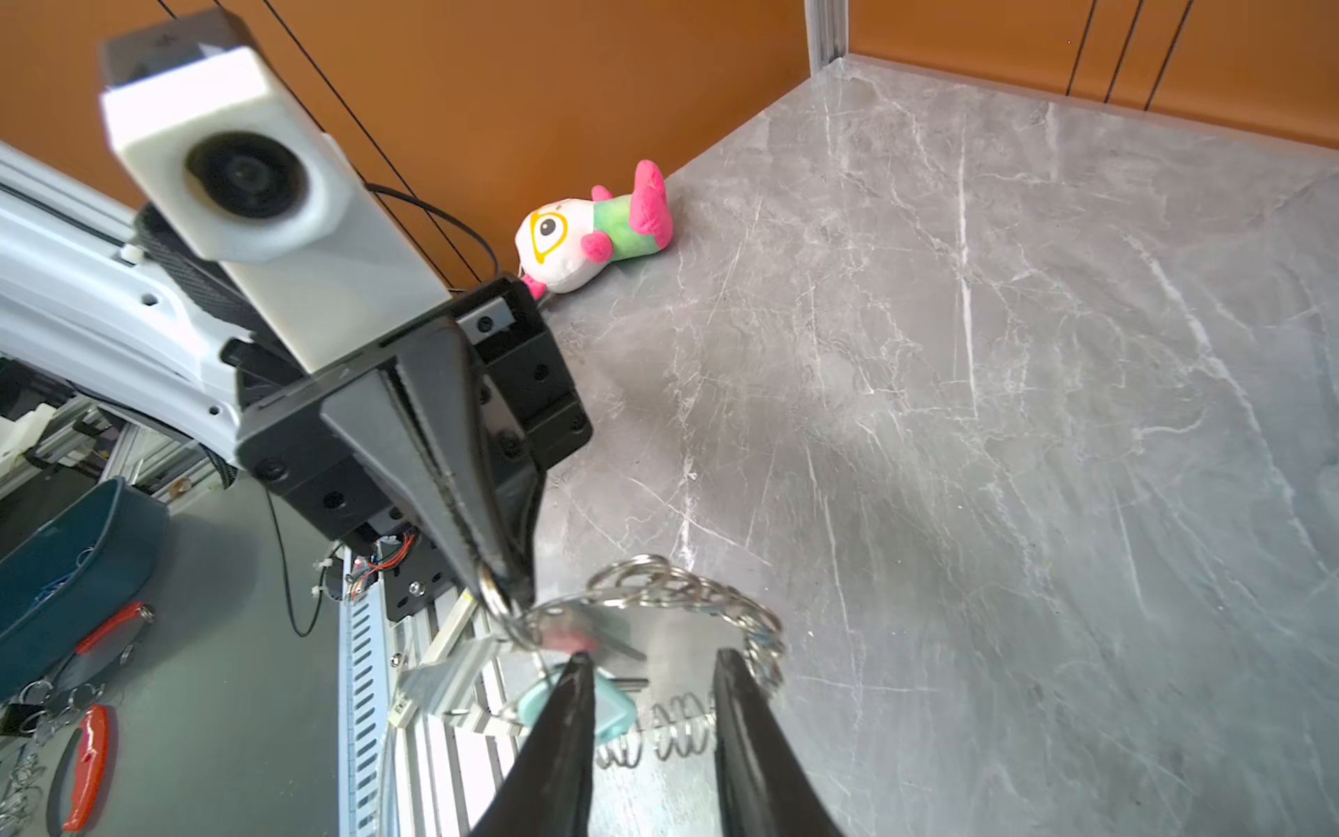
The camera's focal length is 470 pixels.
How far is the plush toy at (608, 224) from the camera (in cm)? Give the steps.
Actual size ≈ 17.7 cm
Edges: (520, 265), (666, 199)
Size in the image = sqrt((666 - 520)^2 + (265 - 199)^2) = 160 px
Distance = focal length * actual size / size in the image = 470 * 17.7 / 160 = 52.0 cm
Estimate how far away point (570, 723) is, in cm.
7.4
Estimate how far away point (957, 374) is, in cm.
35.0
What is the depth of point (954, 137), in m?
0.494
